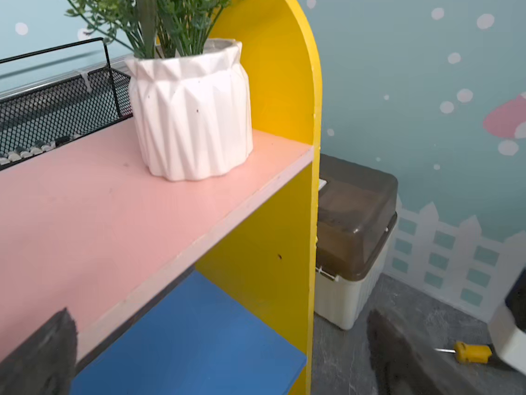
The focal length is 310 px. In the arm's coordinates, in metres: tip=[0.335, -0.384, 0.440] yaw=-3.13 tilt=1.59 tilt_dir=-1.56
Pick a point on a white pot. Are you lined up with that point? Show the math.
White pot: at (189, 95)
Where the gripper would land if lowered vertically: (230, 386)
Gap right in the image ≈ -0.015 m
Gap up in the image ≈ 0.126 m
Image right, in the arm's axes = (cos(yaw), sin(yaw)) = (cos(-3.13), sin(-3.13)) = (-1.000, -0.012)
Image up, in the arm's axes = (-sin(yaw), cos(yaw)) = (0.012, -1.000)
Move = gap right × image right + gap up × image up = -0.015 × (-1.000, -0.012) + 0.126 × (0.012, -1.000) = (0.017, -0.126) m
Goal = tip + move = (0.335, -0.384) + (0.017, -0.126) = (0.352, -0.510) m
Length of the move = √(0.017² + (-0.126)²) = 0.127 m
Lined up (within 0.02 m)? 0.127 ≥ 0.02, so no
